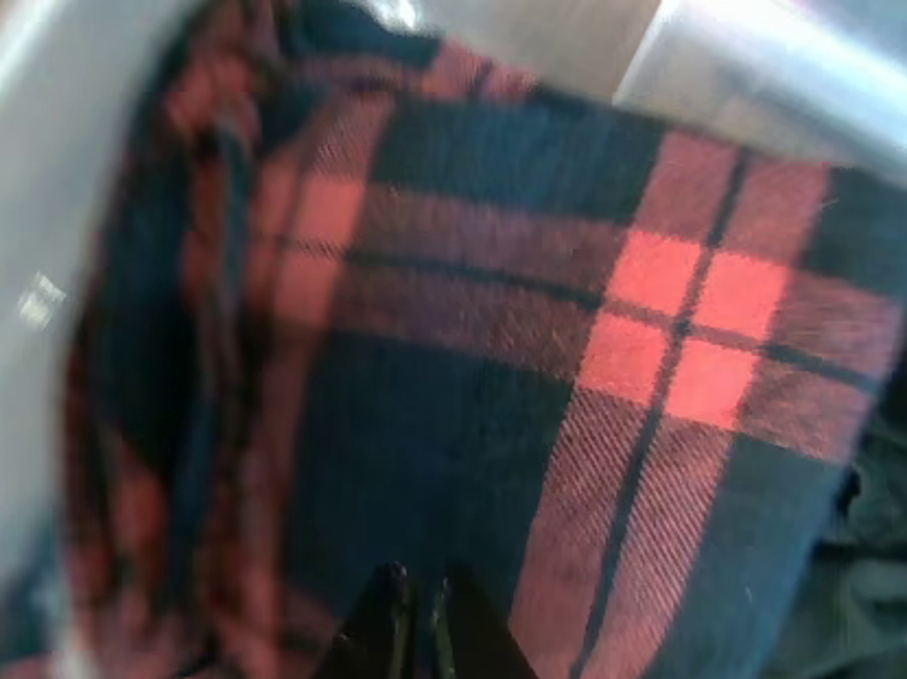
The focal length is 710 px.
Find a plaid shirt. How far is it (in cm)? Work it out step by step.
Position in the image: (492, 326)
Endpoints: (79, 333), (784, 614)
Size in pixels = sqrt((784 - 79)^2 + (614 - 333)^2) = 759 px
True size: about 14.8 cm
Depth = focal length * true size / size in pixels = 710 * 14.8 / 759 = 13.8 cm
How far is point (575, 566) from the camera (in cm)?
12.0
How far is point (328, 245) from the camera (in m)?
0.144
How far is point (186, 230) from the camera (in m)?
0.156
